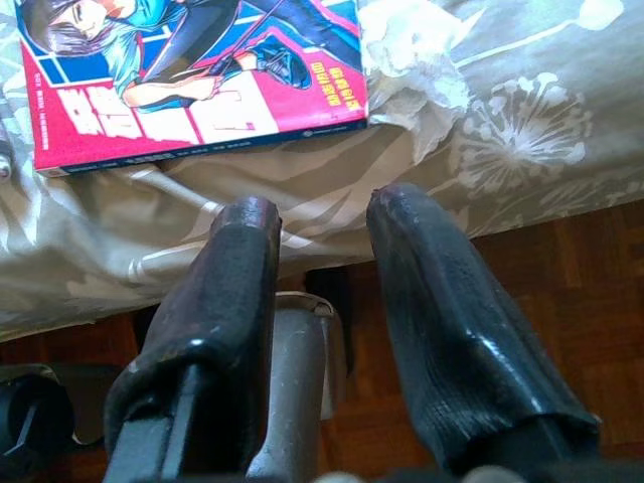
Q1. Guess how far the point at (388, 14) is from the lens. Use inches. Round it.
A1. 9 inches.

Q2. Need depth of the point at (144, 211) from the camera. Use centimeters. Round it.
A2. 27 centimeters.

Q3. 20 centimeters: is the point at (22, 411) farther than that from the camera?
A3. Yes.

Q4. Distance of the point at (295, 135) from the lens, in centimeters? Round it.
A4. 24 centimeters.

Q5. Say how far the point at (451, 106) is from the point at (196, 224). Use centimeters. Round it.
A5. 18 centimeters.

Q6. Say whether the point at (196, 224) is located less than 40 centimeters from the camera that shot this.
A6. Yes.

